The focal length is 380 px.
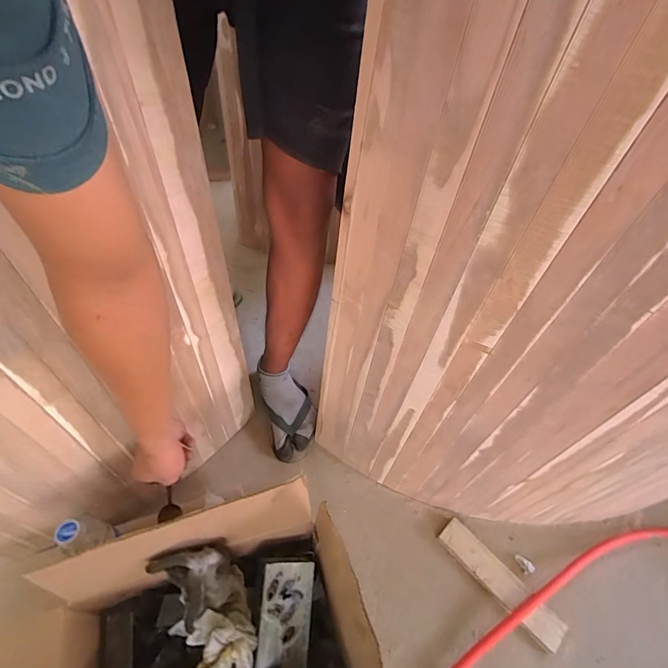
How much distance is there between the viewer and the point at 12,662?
460mm

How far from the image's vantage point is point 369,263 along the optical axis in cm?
40.8

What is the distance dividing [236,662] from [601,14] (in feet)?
2.28

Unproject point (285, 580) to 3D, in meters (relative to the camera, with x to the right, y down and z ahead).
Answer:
(-0.073, 0.370, 0.559)

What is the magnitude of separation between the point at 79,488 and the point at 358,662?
45.6 cm

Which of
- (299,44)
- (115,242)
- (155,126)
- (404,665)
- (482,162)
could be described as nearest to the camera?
(115,242)

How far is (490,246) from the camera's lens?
32.2 cm

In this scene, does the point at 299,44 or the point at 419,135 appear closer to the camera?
the point at 419,135

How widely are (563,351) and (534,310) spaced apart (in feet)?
0.20

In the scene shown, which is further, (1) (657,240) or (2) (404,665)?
(2) (404,665)

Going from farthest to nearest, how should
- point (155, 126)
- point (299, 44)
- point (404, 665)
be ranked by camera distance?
point (404, 665)
point (299, 44)
point (155, 126)

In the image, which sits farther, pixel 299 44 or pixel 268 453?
pixel 268 453

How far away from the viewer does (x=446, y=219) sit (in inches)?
12.87

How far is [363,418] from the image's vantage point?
633mm

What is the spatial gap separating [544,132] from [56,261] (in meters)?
0.33

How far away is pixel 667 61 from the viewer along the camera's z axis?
8.13 inches

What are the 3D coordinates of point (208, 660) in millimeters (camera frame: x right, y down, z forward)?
(-156, 405, 462)

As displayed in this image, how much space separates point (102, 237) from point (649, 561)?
1.04 m

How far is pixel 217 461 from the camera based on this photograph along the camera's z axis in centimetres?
78.8

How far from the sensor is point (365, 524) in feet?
2.42

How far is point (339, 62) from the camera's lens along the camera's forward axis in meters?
0.44

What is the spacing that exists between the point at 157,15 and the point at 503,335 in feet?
1.35

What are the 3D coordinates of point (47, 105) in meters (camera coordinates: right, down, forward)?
(-0.128, -0.102, 0.169)
